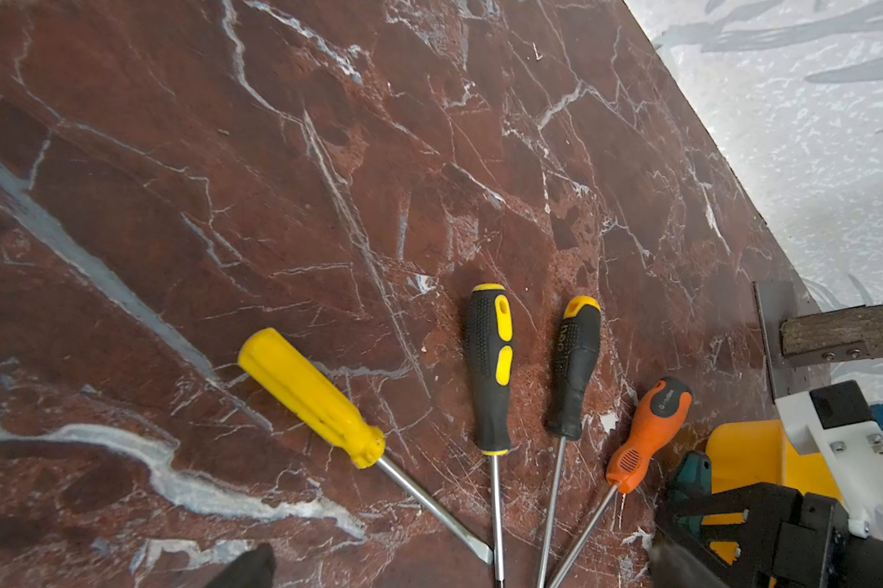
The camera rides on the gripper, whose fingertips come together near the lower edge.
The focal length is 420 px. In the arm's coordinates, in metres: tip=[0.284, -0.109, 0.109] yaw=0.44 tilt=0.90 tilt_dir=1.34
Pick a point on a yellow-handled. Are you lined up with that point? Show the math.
Yellow-handled: at (312, 399)
Where the gripper would land, going straight down: (311, 506)
Gap right in the picture ≈ -0.008 m
Gap up in the picture ≈ 0.039 m
Picture right, in the arm's axes = (cos(yaw), sin(yaw)) = (cos(0.44), sin(0.44)) = (0.905, 0.426)
Picture up, in the arm's axes = (-sin(yaw), cos(yaw)) = (-0.426, 0.905)
Move = gap right * picture right + gap up * picture up = -0.008 * (0.905, 0.426) + 0.039 * (-0.426, 0.905) = (-0.024, 0.032) m
New position = tip + move = (0.284, -0.109) + (-0.024, 0.032) = (0.260, -0.077) m
Distance to move = sqrt((-0.024)^2 + 0.032^2) = 0.040 m
Lined up (within 0.02 m)? 0.040 >= 0.02, so no
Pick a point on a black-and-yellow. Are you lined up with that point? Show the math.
Black-and-yellow: at (489, 365)
Where the gripper would land, going straight down: (311, 506)
Gap right in the picture ≈ 0.079 m
Gap up in the picture ≈ 0.058 m
Picture right, in the arm's axes = (cos(yaw), sin(yaw)) = (cos(0.44), sin(0.44)) = (0.905, 0.426)
Picture up, in the arm's axes = (-sin(yaw), cos(yaw)) = (-0.426, 0.905)
Move = gap right * picture right + gap up * picture up = 0.079 * (0.905, 0.426) + 0.058 * (-0.426, 0.905) = (0.047, 0.086) m
New position = tip + move = (0.284, -0.109) + (0.047, 0.086) = (0.331, -0.023) m
Distance to move = sqrt(0.047^2 + 0.086^2) = 0.098 m
Lined up (within 0.02 m)? 0.098 >= 0.02, so no
